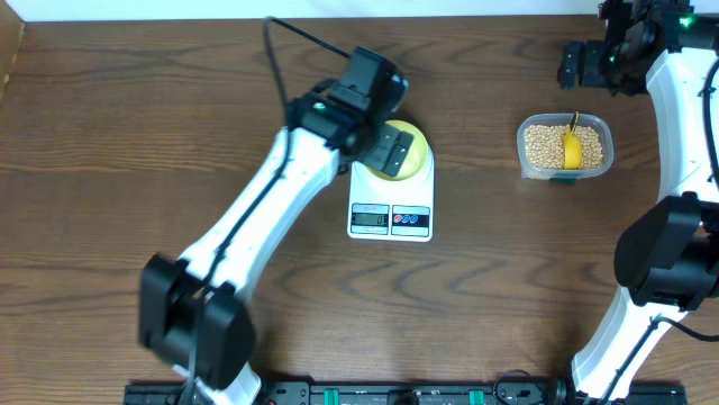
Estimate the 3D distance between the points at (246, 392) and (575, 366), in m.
0.434
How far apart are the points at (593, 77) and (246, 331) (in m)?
0.595
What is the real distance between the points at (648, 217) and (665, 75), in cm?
16.1
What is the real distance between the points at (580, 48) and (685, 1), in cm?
16.1
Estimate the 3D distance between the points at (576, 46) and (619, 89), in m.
0.087
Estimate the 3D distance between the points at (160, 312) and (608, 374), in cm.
52.5
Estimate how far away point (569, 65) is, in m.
0.756
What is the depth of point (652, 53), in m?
0.569
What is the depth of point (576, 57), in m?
0.754
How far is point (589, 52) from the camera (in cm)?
73.3
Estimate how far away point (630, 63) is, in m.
0.649
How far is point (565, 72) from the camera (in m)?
0.757
